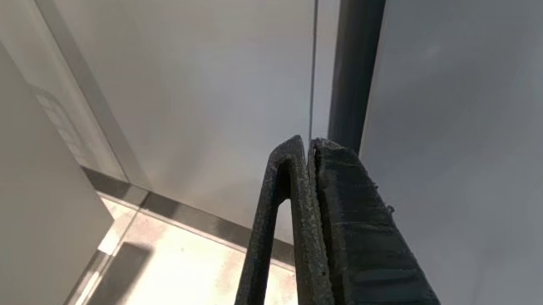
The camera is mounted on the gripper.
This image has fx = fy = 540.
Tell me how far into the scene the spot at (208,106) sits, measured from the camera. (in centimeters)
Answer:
59.1 centimeters
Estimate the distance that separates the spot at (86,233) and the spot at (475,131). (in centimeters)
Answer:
64.6 centimeters
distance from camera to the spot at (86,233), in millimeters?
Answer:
812 millimeters
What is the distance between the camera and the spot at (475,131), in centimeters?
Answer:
33.7 centimeters
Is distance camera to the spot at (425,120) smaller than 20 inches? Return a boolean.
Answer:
true
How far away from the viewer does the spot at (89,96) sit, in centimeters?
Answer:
69.3 centimeters
